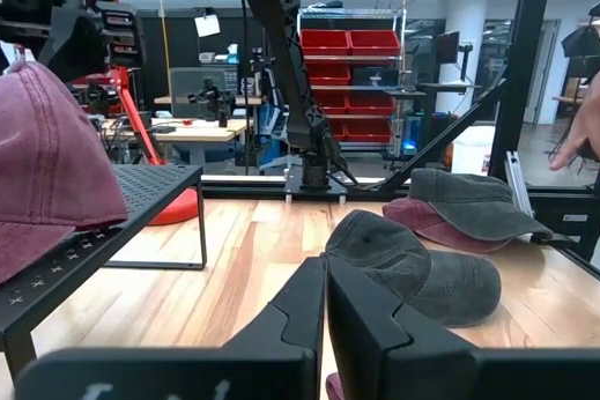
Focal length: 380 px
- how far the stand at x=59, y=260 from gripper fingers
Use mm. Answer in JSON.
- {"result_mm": 195}
